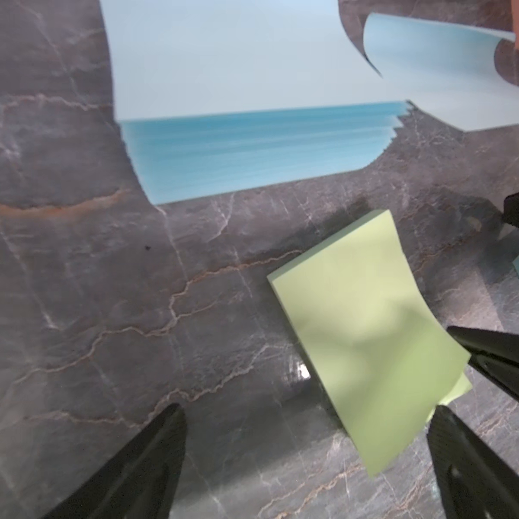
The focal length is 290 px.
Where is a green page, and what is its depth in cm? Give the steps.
Location: (387, 361)
Edges: (317, 374), (430, 311)
Size in pixels = √((430 - 317)² + (374 - 311)²) = 129 px
True size ≈ 4.9 cm
Distance from the camera = focal length × true size / size in pixels = 290 × 4.9 / 129 = 11.0 cm
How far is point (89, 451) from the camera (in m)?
0.088
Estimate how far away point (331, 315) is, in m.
0.106
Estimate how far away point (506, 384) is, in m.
0.104
